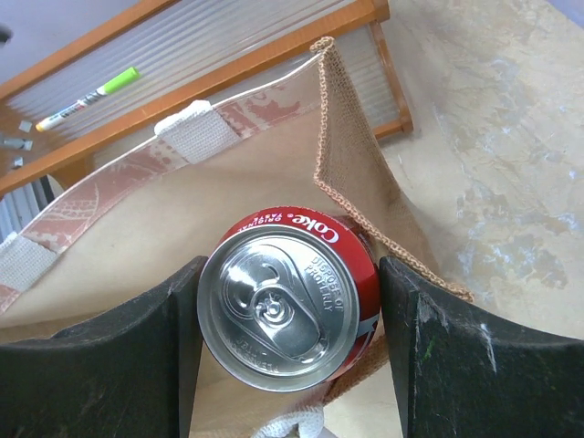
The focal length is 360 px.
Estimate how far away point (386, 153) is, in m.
0.42
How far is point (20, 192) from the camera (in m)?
0.62
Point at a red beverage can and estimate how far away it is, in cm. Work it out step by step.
Position in the image: (288, 300)
Opposite edges: (288, 206), (288, 391)
Span in pixels = 391 - 206 = 185 px
Actual span ~ 6.0 cm
Depth = focal length * actual span / span in pixels = 360 * 6.0 / 185 = 11.7 cm
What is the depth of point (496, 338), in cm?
6.4
